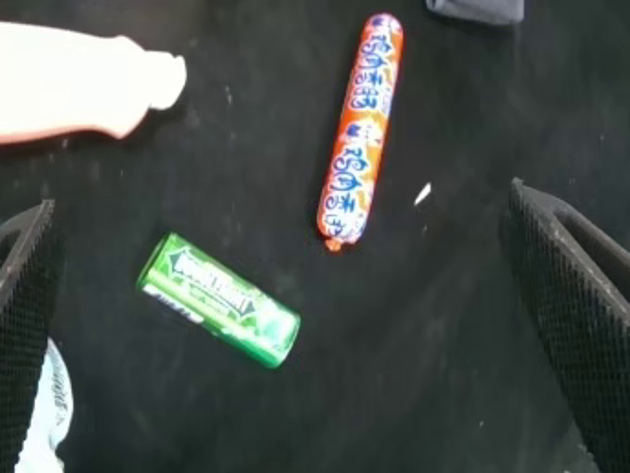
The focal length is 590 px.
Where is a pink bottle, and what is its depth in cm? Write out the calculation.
Location: (44, 81)
Edges: (63, 30), (63, 132)
Span in the image = 132 - 30 = 102 px
Real span ~ 4.8 cm
Distance from the camera = focal length * real span / span in the image = 590 * 4.8 / 102 = 27.8 cm
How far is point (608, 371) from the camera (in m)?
0.086
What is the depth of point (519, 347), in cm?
39.0
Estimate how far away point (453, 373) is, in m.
0.358
